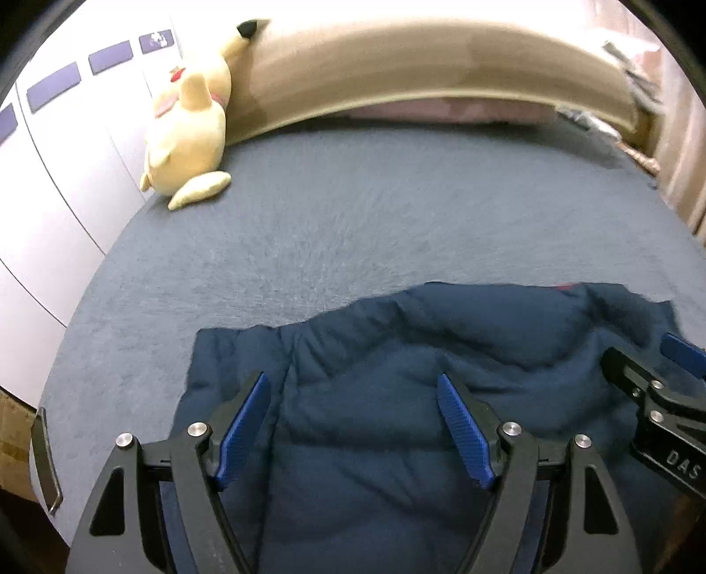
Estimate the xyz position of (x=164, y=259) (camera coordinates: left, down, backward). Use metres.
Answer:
(0.248, -0.058, -0.292)

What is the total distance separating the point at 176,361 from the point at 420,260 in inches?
9.83

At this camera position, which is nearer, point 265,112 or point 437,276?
point 437,276

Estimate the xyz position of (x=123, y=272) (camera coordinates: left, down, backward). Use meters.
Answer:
(0.343, -0.047, -0.295)

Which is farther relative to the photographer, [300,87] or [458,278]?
[300,87]

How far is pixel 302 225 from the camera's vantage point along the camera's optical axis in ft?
0.959

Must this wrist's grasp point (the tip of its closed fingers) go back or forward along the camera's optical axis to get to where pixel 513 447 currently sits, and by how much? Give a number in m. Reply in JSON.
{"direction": "back", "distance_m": 0.068}

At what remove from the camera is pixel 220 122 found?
36.4cm

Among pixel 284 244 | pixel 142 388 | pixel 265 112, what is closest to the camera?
pixel 142 388

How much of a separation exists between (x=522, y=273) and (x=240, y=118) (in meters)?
0.546

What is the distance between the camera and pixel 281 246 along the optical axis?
10.91 inches

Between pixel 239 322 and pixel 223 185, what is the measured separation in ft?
0.873

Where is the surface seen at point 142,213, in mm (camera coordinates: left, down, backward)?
(412, -178, -391)

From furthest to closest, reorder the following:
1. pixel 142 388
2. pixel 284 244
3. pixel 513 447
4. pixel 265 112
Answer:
pixel 265 112 → pixel 284 244 → pixel 142 388 → pixel 513 447

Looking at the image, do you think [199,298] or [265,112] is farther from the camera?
[265,112]

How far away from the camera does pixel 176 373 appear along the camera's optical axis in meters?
0.203

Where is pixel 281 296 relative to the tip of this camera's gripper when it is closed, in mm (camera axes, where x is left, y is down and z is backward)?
(64, -42, -109)

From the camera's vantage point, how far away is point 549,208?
282mm

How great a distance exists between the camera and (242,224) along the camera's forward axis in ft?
1.006

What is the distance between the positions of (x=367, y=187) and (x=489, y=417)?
0.310 meters

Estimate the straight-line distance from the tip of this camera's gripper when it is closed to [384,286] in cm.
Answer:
11.9

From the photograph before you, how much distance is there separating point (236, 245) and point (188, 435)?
257 mm

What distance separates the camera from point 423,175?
335mm

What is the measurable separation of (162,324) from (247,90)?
43.4cm

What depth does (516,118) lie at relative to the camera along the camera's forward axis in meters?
0.392

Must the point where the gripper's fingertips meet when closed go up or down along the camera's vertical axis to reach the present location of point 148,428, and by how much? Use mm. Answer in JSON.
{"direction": "down", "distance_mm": 77}

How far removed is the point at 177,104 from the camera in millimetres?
291
